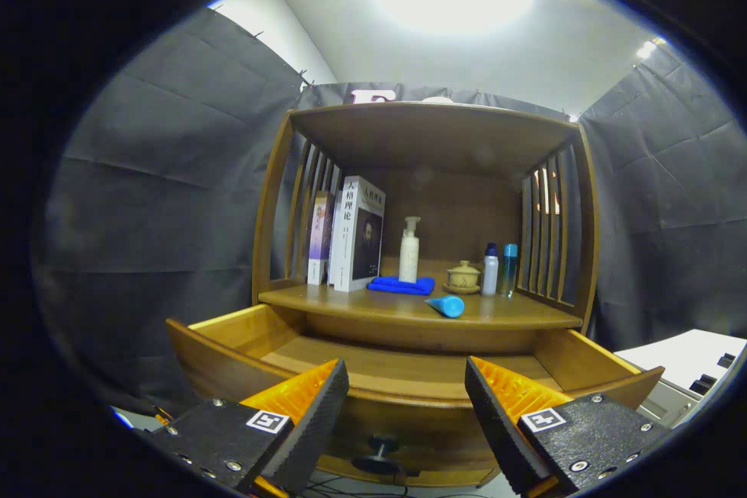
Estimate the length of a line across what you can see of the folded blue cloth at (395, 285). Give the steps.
Actual size ≈ 15.0 cm
Opposite edges: (367, 285), (434, 286)
Size in the image = √((434 − 367)² + (286 − 285)²) = 67 px
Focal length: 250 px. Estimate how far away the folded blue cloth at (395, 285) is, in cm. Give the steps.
Distance = focal length × actual size ÷ size in the image = 250 × 15.0 ÷ 67 = 56.0 cm
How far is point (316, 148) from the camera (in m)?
0.526
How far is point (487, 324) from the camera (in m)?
0.335
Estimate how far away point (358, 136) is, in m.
0.494
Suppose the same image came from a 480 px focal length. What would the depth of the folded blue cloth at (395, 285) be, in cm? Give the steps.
Distance = focal length × actual size ÷ size in the image = 480 × 15.0 ÷ 67 = 107.5 cm
